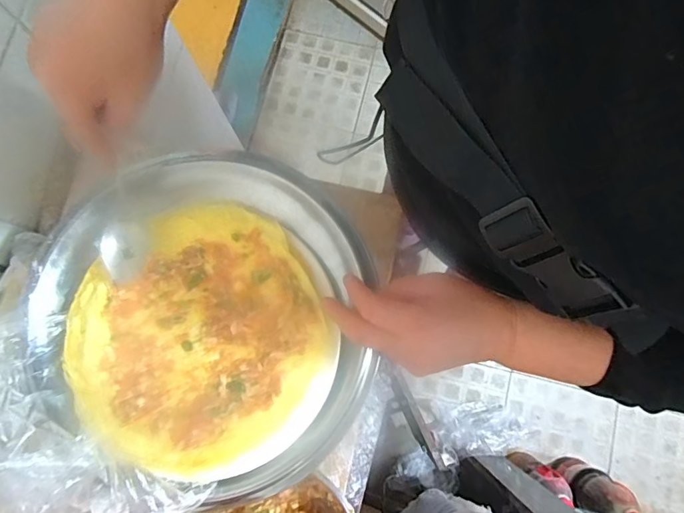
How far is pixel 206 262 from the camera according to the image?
0.40 m

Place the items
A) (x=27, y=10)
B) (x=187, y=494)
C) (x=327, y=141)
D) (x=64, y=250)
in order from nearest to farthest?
(x=187, y=494), (x=64, y=250), (x=27, y=10), (x=327, y=141)

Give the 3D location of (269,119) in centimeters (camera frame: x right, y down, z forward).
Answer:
(-22.1, -41.9, 135.2)

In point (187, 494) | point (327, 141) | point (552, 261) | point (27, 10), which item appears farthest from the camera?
point (327, 141)

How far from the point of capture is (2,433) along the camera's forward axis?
329 mm

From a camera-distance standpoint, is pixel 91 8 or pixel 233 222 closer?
pixel 91 8

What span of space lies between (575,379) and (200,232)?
1.072 feet

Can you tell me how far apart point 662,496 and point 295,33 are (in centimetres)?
168.0

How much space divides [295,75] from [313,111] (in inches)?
5.20

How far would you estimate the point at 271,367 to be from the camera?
0.38 m

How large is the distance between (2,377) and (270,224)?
0.25 meters

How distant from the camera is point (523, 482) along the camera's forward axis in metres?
1.12

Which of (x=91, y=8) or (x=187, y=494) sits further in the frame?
(x=187, y=494)

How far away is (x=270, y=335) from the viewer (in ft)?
1.26

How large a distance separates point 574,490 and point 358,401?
913mm

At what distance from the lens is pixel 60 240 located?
40.0cm

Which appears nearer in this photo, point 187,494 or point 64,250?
point 187,494

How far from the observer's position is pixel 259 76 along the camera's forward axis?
4.490ft

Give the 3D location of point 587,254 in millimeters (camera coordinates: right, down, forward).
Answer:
(129, -1, 232)

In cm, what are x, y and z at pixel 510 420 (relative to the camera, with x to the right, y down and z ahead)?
(44.0, 43.0, 115.6)

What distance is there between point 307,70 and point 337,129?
218 millimetres

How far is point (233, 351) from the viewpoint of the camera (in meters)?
0.39

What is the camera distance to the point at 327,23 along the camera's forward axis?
140.1cm
